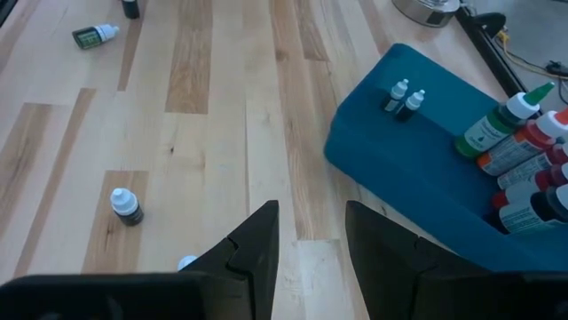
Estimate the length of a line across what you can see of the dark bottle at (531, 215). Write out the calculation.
Actual size: about 3.1 cm
Opposite edges: (526, 200), (536, 230)
Size in pixels = sqrt((536 - 526)^2 + (230 - 200)^2) = 32 px
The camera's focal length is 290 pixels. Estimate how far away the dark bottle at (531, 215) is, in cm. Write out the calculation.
Depth = focal length * actual size / size in pixels = 290 * 3.1 / 32 = 28.1 cm
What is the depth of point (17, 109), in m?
0.280
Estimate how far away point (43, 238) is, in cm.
22.8
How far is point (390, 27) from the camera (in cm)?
51.7
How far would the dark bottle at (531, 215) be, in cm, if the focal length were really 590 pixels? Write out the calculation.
Depth = focal length * actual size / size in pixels = 590 * 3.1 / 32 = 57.2 cm
